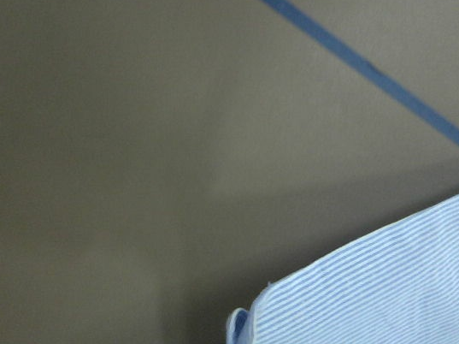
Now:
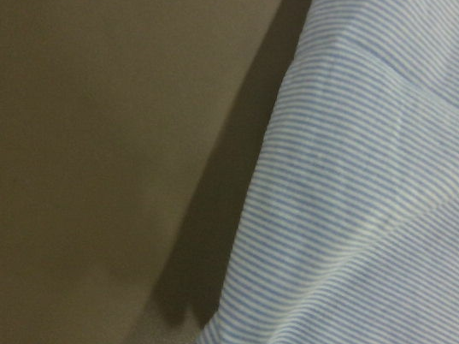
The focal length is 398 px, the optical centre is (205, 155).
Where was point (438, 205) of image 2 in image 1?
out of view
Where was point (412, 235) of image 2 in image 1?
out of view
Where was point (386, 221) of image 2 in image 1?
out of view
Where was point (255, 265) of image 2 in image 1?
out of view
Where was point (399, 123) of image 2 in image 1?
out of view
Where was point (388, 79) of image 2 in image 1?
out of view
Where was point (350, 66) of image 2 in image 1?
out of view
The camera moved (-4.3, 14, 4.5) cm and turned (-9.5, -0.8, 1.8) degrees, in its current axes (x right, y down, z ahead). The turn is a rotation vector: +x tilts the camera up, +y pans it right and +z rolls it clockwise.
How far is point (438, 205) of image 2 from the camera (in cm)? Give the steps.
Same point in image 1: out of view, so can't triangulate
Depth ≈ 20.1 cm
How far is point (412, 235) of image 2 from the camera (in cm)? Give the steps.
Same point in image 1: out of view, so can't triangulate
Depth ≈ 20.0 cm
